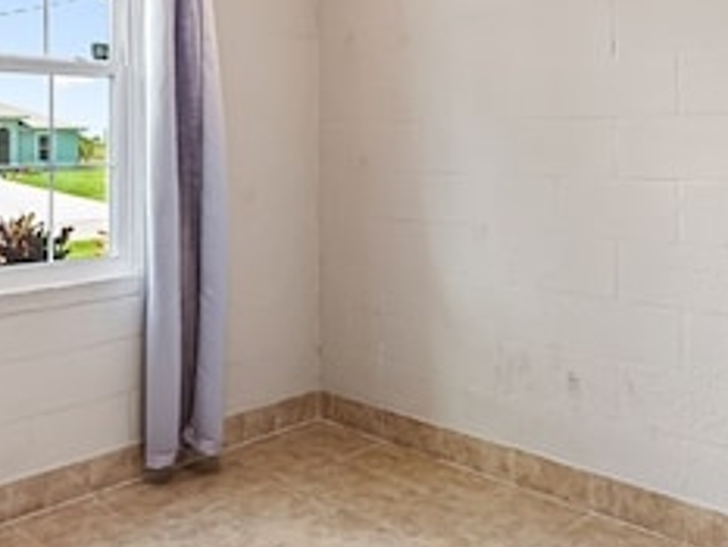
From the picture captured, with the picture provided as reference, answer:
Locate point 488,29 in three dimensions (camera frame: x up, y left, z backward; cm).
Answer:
(94, -46, -310)

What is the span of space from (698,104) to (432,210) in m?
1.09

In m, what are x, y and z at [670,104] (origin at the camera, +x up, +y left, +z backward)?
(0.55, -0.95, -2.70)

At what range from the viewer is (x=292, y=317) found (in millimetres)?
3722

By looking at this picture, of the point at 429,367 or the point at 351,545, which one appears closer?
the point at 351,545

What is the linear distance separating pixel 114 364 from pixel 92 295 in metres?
0.28

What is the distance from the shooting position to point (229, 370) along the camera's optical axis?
11.4 feet

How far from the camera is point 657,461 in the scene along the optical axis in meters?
2.90

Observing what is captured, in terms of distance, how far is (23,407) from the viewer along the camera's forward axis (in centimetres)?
280

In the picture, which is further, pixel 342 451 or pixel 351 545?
pixel 342 451

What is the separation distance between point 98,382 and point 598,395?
1.74 meters

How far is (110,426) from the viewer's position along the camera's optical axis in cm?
308

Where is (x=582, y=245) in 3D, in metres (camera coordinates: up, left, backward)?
(0.12, -0.73, -2.97)

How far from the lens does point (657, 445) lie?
9.50 ft

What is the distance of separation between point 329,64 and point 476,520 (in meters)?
1.93

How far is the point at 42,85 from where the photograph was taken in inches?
109

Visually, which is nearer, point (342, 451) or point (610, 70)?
point (610, 70)

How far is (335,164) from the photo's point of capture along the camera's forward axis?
3.69m

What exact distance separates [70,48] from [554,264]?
1.90 meters

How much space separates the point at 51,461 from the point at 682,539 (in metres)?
2.06

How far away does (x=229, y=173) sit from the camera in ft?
11.0
